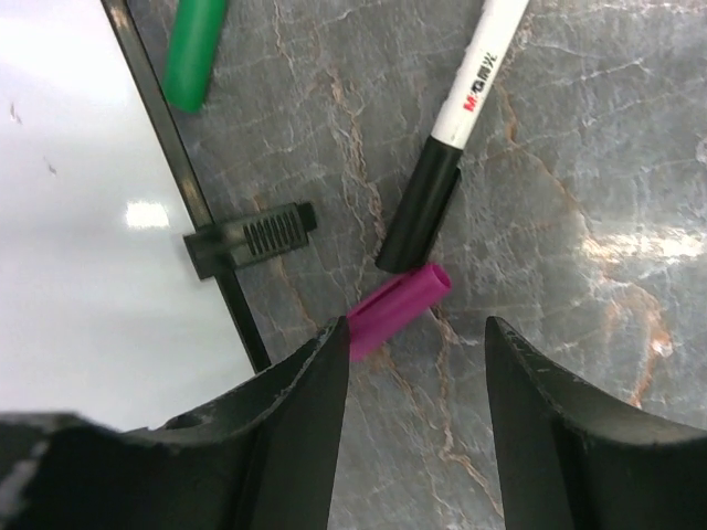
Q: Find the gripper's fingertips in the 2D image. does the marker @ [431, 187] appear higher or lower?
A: The marker @ [431, 187] is higher in the 2D image.
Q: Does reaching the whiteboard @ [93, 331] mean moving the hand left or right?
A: Left for the whiteboard @ [93, 331].
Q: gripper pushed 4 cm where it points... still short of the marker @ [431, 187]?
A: no
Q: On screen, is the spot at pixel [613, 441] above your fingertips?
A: No.
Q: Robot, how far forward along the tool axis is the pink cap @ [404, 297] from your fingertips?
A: Looks like 0.006 m.
